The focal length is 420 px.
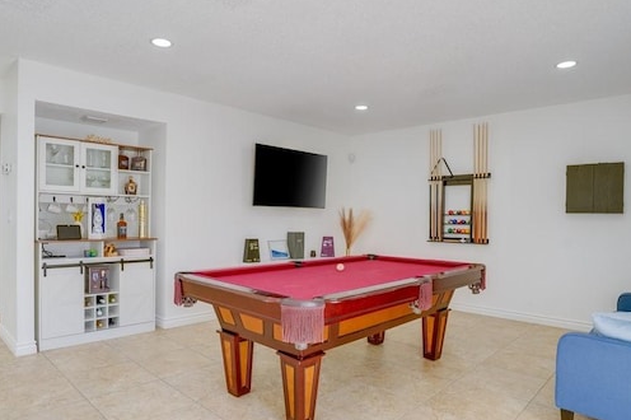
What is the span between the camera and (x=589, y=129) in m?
4.69

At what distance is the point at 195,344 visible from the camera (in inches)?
155

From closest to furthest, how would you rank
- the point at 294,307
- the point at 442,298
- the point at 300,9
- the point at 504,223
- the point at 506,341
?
the point at 294,307
the point at 300,9
the point at 442,298
the point at 506,341
the point at 504,223

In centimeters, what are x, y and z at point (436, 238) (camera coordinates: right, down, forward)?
(164, 39, 568)

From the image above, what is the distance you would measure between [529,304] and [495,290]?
16.0 inches

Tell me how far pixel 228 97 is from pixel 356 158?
2.73 metres

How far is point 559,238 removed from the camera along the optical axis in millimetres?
4859

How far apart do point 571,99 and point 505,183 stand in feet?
3.71

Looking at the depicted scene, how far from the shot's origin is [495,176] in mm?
5296

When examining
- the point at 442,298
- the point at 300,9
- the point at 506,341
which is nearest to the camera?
the point at 300,9

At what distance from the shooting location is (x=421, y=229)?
5.90 meters

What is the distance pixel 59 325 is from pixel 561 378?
4.01m

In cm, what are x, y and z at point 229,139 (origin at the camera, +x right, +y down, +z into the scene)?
(-105, -86, 508)

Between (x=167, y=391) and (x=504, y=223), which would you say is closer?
(x=167, y=391)

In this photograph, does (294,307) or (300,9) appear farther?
(300,9)

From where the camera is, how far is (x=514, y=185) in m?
5.16

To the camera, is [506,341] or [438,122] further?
[438,122]

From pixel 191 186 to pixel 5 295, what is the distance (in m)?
2.11

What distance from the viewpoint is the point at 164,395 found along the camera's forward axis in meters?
2.79

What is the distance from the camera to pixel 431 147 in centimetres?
583

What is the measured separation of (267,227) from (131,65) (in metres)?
2.63

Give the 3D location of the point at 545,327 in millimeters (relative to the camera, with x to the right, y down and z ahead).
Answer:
(2595, 1338, 4759)

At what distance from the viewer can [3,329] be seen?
3938mm
